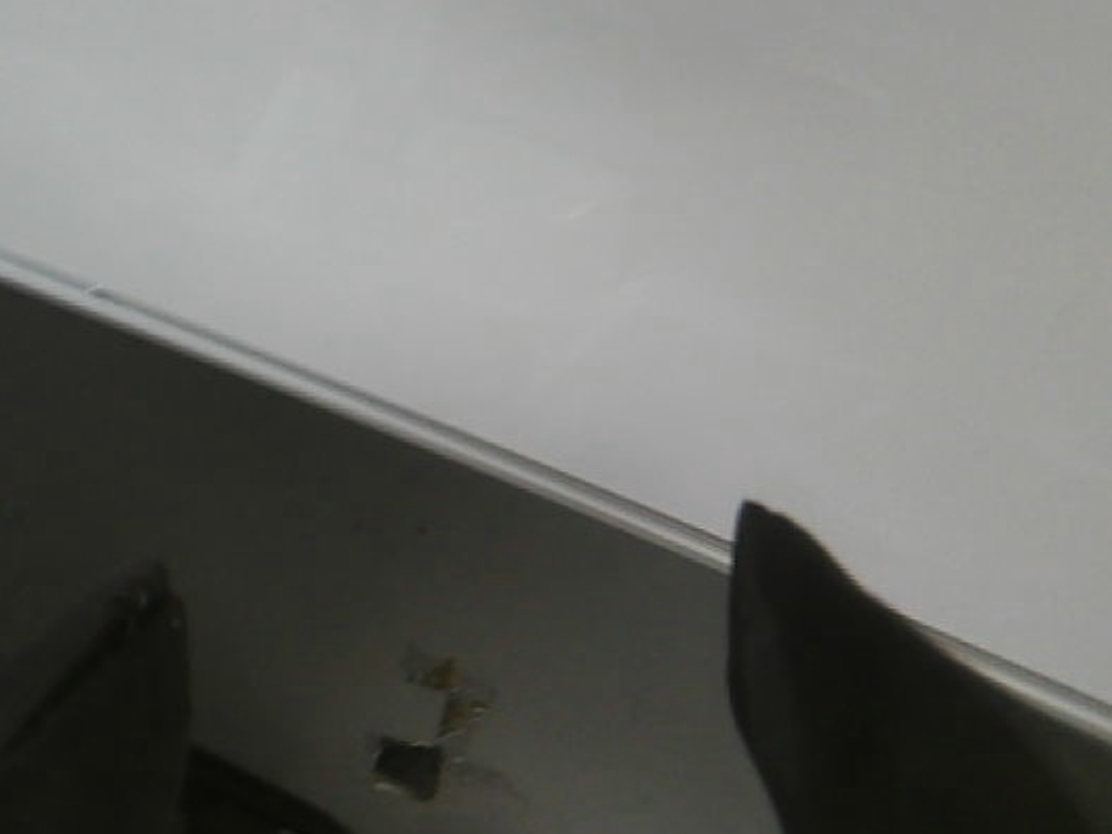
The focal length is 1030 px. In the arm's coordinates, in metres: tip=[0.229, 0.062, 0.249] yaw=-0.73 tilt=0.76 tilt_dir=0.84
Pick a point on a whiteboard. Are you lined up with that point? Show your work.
Whiteboard: pixel (517, 112)
Where the gripper would land if lowered straight down: (474, 773)
Error right in the picture ≈ 0.020 m
Error up in the picture ≈ 0.187 m
Picture right, in the arm's axes = (cos(yaw), sin(yaw)) = (cos(-0.73), sin(-0.73)) = (0.745, -0.667)
Picture up, in the arm's axes = (-sin(yaw), cos(yaw)) = (0.667, 0.745)
Move = error right * picture right + error up * picture up = 0.020 * (0.745, -0.667) + 0.187 * (0.667, 0.745) = (0.140, 0.126) m
New position = tip + move = (0.229, 0.062) + (0.140, 0.126) = (0.369, 0.188) m
Distance to move = sqrt(0.140^2 + 0.126^2) = 0.188 m
Lined up (within 0.02 m)? 0.188 >= 0.02, so no
